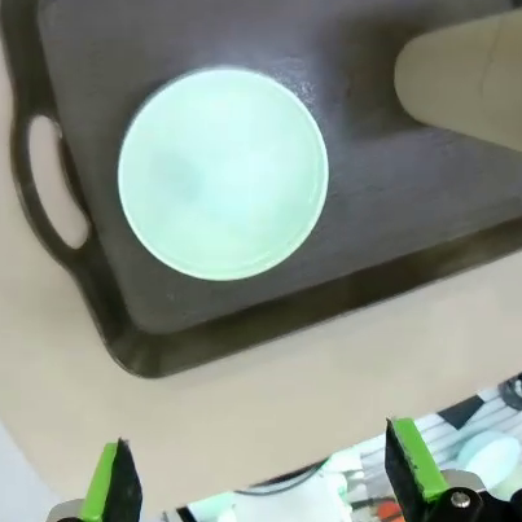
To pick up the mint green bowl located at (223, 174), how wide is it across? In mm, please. 115 millimetres
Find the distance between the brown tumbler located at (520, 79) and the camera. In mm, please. 176 millimetres
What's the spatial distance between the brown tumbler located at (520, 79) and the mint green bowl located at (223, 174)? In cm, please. 17.4 centimetres
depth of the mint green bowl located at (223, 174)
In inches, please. 10.8 inches
